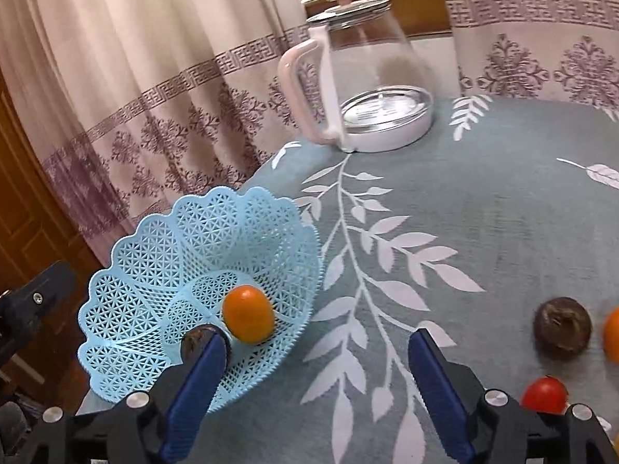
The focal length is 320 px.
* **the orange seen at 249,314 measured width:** 0.037 m
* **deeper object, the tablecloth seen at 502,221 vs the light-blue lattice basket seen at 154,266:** the light-blue lattice basket
